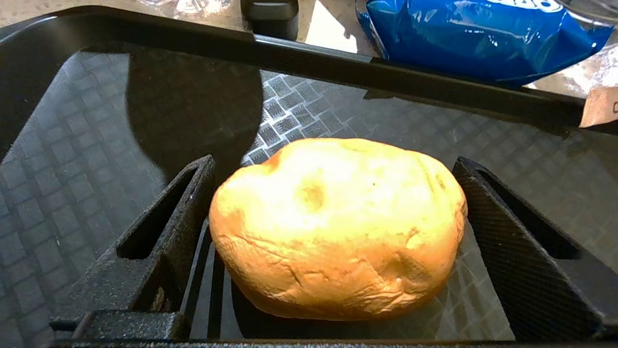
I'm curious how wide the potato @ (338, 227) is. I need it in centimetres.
7.5 centimetres
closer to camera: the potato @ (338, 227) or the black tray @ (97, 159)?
the potato
